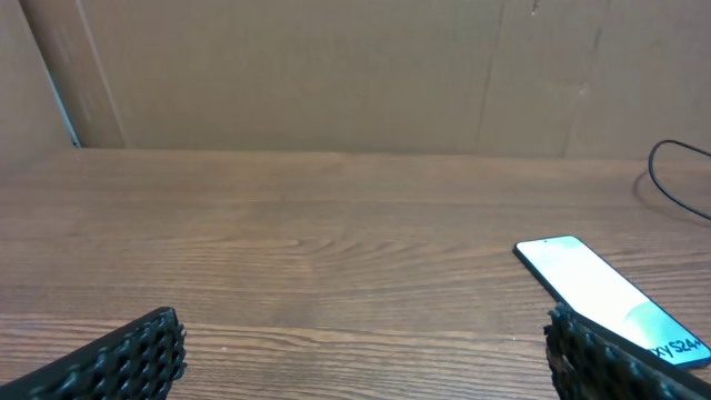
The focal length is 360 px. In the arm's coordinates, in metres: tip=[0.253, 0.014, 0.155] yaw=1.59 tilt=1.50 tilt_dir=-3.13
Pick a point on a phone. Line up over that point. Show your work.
Phone: at (581, 279)
Spot straight below the gripper: below the image
Gap right in the image ≈ 0.215 m
Gap up in the image ≈ 0.188 m
Image right, in the arm's axes = (cos(yaw), sin(yaw)) = (cos(1.59), sin(1.59)) = (-0.019, 1.000)
Image up, in the arm's axes = (-sin(yaw), cos(yaw)) = (-1.000, -0.019)
Move = gap right × image right + gap up × image up = 0.215 × (-0.019, 1.000) + 0.188 × (-1.000, -0.019) = (-0.192, 0.211) m
Target = tip + move = (0.253, 0.014) + (-0.192, 0.211) = (0.061, 0.225) m
Length of the move = √((-0.192)² + 0.211²) = 0.285 m
Lined up before the move (within 0.02 m)? 0.285 ≥ 0.02, so no
